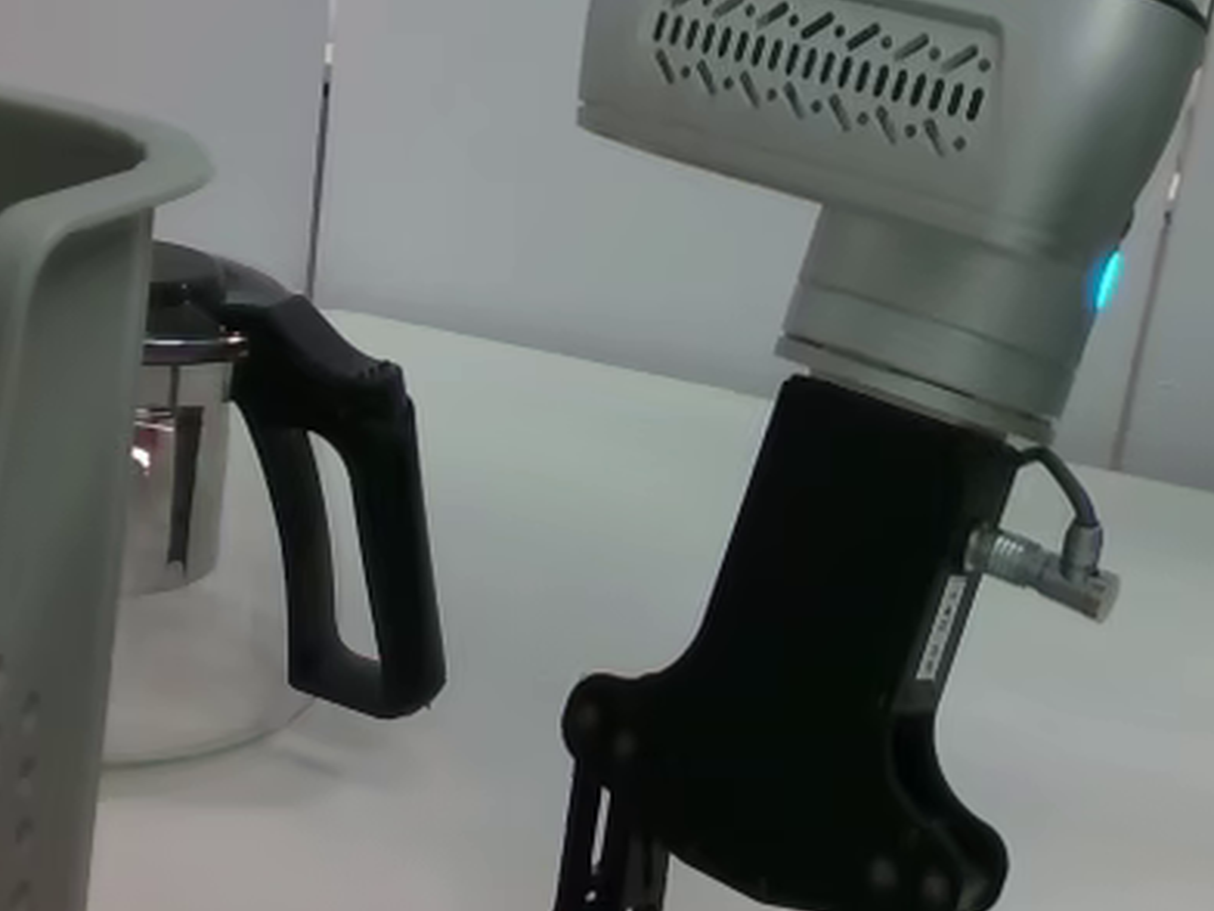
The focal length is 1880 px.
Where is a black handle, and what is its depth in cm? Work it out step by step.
Location: (301, 385)
Endpoints: (304, 303), (385, 716)
Apparent span = sqrt((385 - 304)^2 + (716 - 303)^2) = 421 px
Physical span ≈ 10.9 cm
Depth = focal length * physical span / apparent span = 1880 * 10.9 / 421 = 48.7 cm
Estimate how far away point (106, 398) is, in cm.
26.8
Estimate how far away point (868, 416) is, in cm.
31.5
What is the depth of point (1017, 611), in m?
0.67
